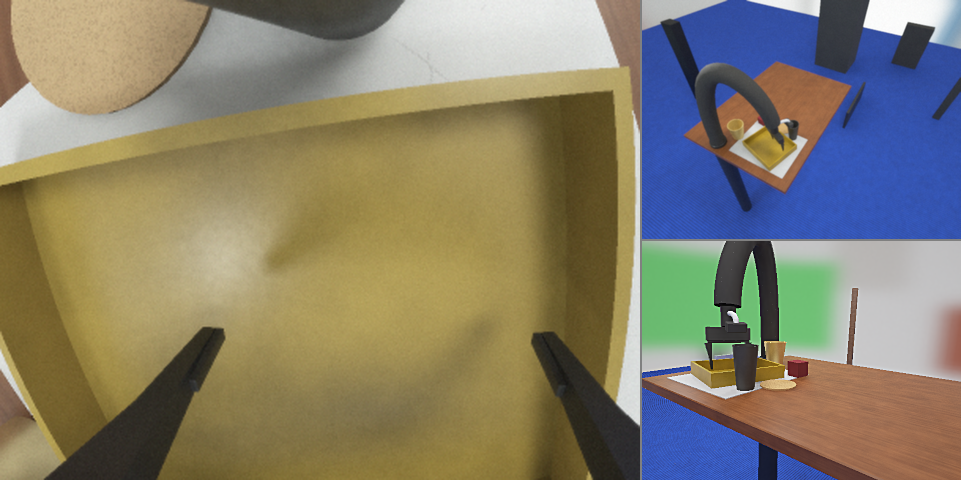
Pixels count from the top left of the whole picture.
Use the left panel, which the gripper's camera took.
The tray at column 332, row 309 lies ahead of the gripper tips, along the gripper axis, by 3 centimeters.
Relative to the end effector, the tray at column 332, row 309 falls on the left.
